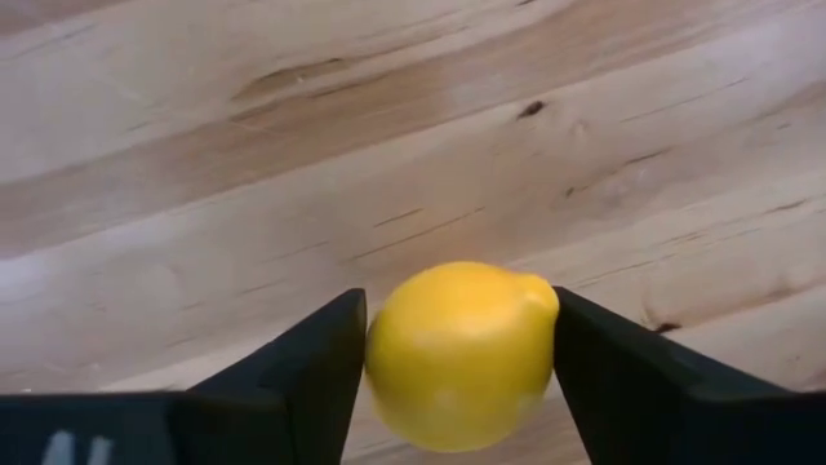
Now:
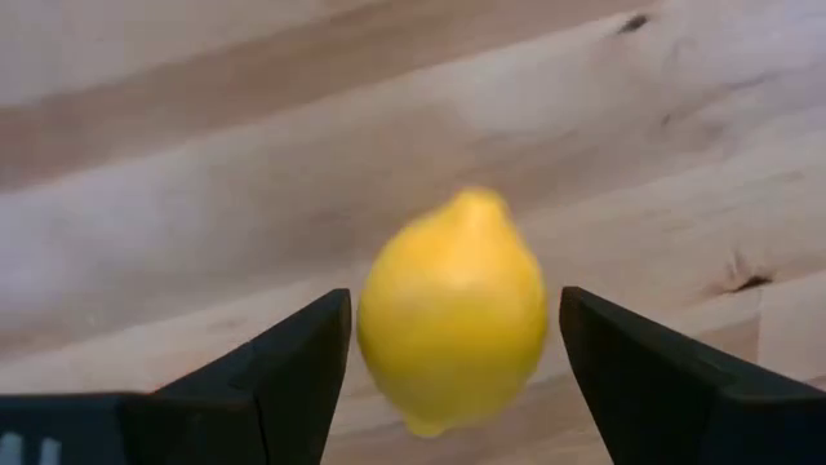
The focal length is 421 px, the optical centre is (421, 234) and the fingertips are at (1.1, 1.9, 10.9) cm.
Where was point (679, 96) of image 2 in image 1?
[578, 171]
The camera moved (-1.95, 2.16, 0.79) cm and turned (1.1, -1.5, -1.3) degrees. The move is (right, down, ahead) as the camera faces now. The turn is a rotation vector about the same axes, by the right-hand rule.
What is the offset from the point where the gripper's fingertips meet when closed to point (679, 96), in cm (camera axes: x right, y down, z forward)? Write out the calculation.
In image 1: (578, 171)
Lens distortion: small
Without the rotation = (578, 171) rotated by (-1.1, 1.5, 1.3) degrees = (592, 182)
Disparity in x = 592 - 679 = -87 px
Pixels from centre = 592 - 421 = 171 px
Depth = (focal length * move right - pixels from centre * move ahead) / disparity = (421 * (-1.95) - 171 * 0.79) / (-87) = (-820.95 - 135.09) / (-87) = -956.04 / (-87) = 11.0 cm
Right of the camera = (x - centre x) * depth / focal length = (679 - 421) * 11.0 / 421 = 6.7 cm
Down from the camera = (y - centre y) * depth / focal length = (96 - 234) * 11.0 / 421 = -3.6 cm
Offset = (right, down, depth) - fingertips = (6.7, -3.6, 11.0) - (1.1, 1.9, 10.9) = (5.6, -5.5, 0.1) cm
Between the fingers? no
